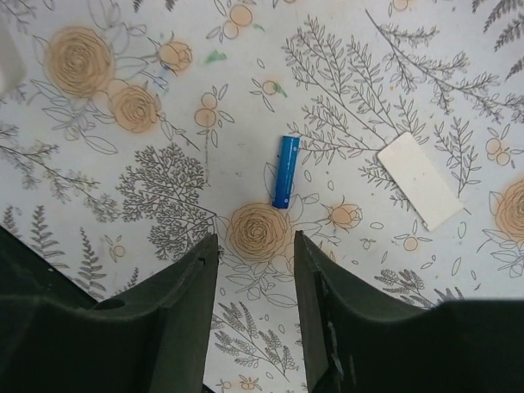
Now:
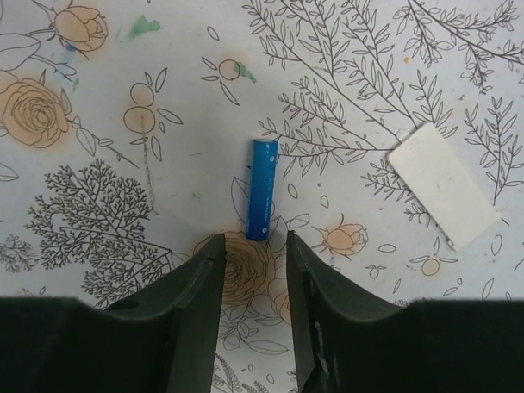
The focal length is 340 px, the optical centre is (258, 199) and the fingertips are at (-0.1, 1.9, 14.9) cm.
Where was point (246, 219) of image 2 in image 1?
[273, 193]
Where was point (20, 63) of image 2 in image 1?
[132, 75]
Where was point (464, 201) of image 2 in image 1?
[435, 192]
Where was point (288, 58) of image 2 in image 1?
[310, 82]
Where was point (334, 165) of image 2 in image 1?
[339, 159]
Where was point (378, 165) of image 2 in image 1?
[371, 160]
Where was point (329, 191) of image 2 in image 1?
[334, 178]
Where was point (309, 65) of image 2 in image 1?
[324, 87]
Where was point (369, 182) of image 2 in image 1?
[364, 173]
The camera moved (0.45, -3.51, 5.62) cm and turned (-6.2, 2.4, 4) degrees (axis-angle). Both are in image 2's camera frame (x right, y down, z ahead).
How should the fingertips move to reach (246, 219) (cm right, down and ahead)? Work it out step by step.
In image 1: (273, 193)
Lens distortion: small
With the camera's turn undone = (273, 193) rotated by (6.2, -2.4, -4) degrees = (257, 155)
Parallax in y = 155 - 219 = -64 px
Pixels from centre = 155 - 199 = -44 px
Depth = (focal length * move down - pixels from centre * move ahead) / parallax = (340 * (-3.51) - (-44) * 5.62) / (-64) = (-1193.4 - (-247.28)) / (-64) = -946.12 / (-64) = 14.8 cm
Right of the camera = (x - centre x) * depth / focal length = (246 - 258) * 14.8 / 340 = -0.5 cm
Down from the camera = (y - centre y) * depth / focal length = (219 - 199) * 14.8 / 340 = 0.9 cm
From the fingertips = (right, down, depth) - fingertips = (-0.5, 0.9, 14.8) - (-0.1, 1.9, 14.9) = (-0.4, -1.0, -0.1) cm
Between the fingers? maybe
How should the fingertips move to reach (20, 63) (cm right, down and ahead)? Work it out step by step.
In image 1: (132, 75)
Lens distortion: small
With the camera's turn undone = (132, 75) rotated by (6.2, -2.4, -4) degrees = (99, 39)
Parallax in x = 99 - 20 = 79 px
Pixels from centre = 99 - 258 = -159 px
Depth = (focal length * move right - pixels from centre * move ahead) / parallax = (340 * 0.45 - (-159) * 5.62) / 79 = (153 - (-893.58)) / 79 = 1046.58 / 79 = 13.2 cm
Right of the camera ≈ -9.4 cm
Down from the camera ≈ -5.4 cm
From the fingertips = (right, down, depth) - fingertips = (-9.4, -5.4, 13.2) - (-0.1, 1.9, 14.9) = (-9.3, -7.3, -1.7) cm
Between the fingers? no
